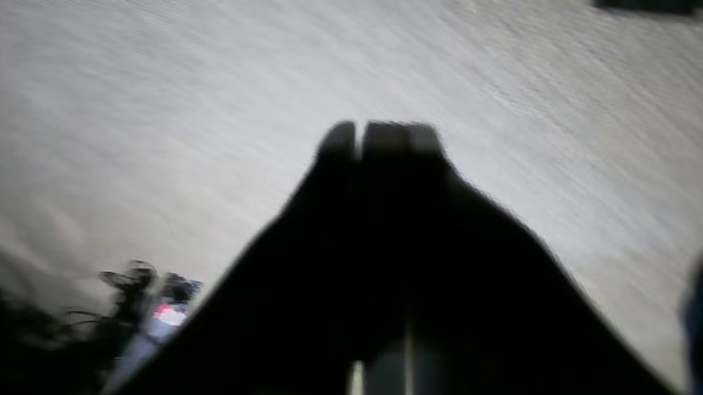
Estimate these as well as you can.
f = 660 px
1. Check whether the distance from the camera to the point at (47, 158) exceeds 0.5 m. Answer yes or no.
yes
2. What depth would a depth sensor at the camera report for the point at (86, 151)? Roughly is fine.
approximately 1.08 m
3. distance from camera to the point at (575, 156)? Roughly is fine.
approximately 0.73 m
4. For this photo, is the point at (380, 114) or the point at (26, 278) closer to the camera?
the point at (380, 114)
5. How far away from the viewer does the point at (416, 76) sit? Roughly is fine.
approximately 0.72 m
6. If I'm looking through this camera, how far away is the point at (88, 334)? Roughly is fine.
approximately 1.76 m
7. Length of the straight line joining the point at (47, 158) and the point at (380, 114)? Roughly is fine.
approximately 0.65 m
